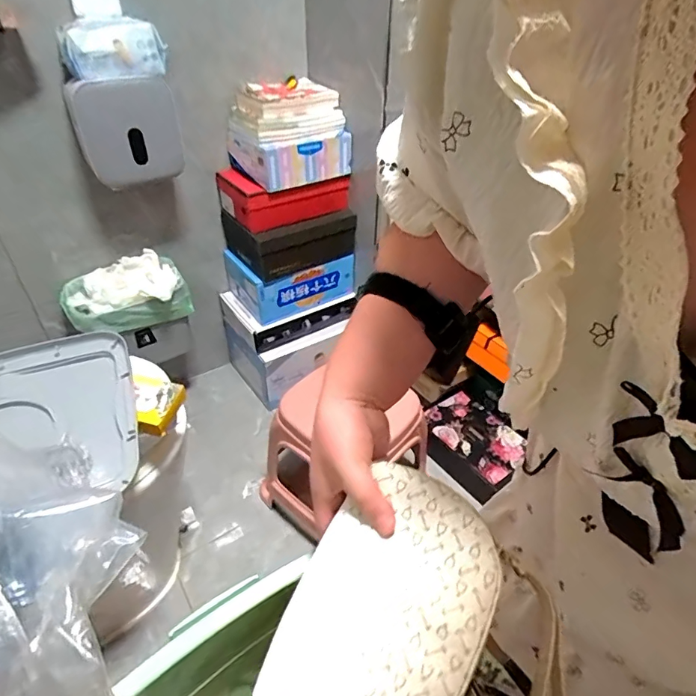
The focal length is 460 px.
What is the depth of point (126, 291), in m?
1.047
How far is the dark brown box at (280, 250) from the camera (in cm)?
129.0
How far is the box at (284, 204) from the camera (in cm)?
122.6
